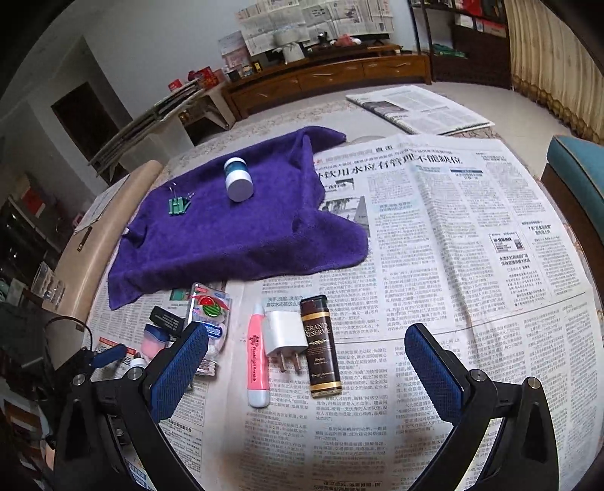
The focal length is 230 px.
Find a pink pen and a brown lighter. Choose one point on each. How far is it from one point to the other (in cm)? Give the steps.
Pink pen: at (259, 391), depth ≈ 15.2 cm
Brown lighter: at (321, 358), depth ≈ 15.5 cm
Difference across the image ≈ 5.4 cm
Depth difference = 15.5 - 15.2 = 0.3 cm
Total distance = √(difference across the image² + depth difference²) = √(5.4² + 0.3²) = 5.4 cm
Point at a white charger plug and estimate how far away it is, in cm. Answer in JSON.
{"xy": [284, 336], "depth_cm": 15.4}
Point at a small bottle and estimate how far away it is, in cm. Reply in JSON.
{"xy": [240, 186], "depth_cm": 28.0}
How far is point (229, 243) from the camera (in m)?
0.260
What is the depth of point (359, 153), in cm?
29.3
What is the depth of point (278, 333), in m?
0.155
